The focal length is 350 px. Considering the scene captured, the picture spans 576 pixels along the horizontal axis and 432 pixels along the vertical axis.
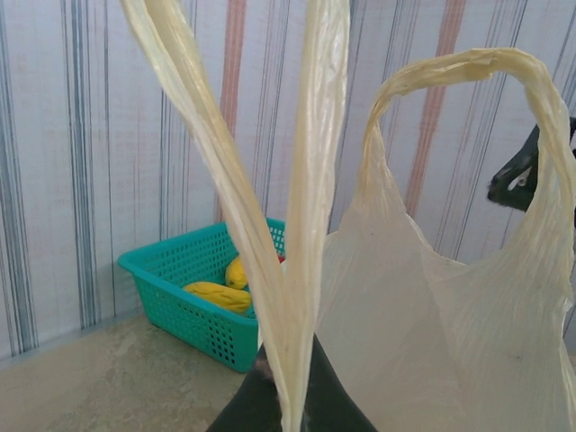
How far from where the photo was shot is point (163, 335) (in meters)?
0.510

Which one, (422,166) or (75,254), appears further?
(422,166)

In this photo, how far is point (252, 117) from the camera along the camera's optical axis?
71.1 centimetres

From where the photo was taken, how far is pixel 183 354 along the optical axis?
18.79 inches

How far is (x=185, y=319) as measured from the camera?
0.464 meters

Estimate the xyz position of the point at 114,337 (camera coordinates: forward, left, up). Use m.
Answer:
(0.495, 0.241, -0.176)

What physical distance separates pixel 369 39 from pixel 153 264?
2.185 ft

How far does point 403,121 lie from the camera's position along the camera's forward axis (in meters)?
0.775

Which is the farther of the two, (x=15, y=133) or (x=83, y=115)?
(x=83, y=115)

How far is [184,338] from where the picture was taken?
49.2 centimetres

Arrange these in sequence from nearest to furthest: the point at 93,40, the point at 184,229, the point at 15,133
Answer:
the point at 15,133 → the point at 93,40 → the point at 184,229

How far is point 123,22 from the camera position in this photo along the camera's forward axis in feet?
1.539

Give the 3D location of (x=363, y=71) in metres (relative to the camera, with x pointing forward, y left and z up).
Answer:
(0.811, -0.183, 0.330)

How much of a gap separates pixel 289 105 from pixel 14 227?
0.564 metres

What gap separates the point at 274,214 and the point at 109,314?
1.383ft

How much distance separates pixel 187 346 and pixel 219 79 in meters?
0.445

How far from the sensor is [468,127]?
70.1cm

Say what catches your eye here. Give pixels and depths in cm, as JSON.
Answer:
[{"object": "basket", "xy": [193, 310], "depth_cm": 44.3}]
